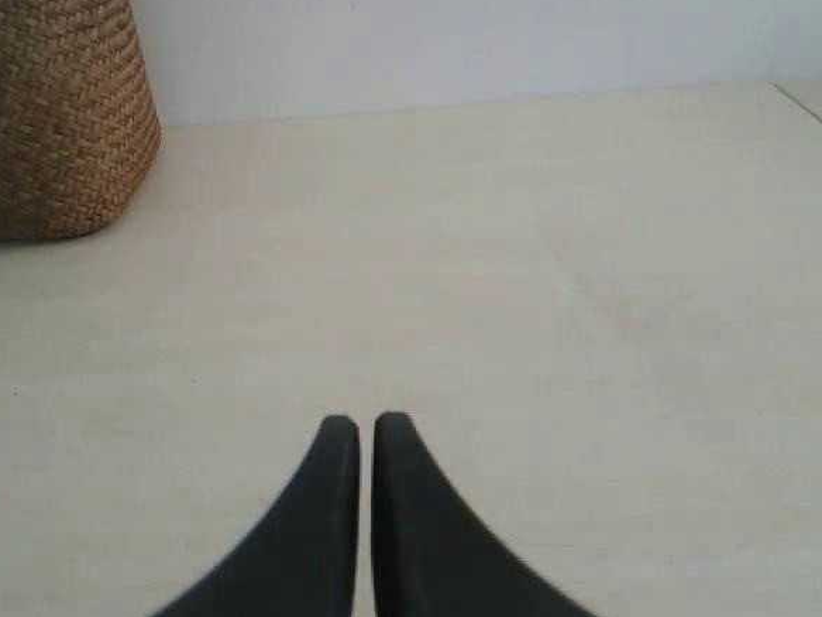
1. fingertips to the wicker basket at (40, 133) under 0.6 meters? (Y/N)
Y
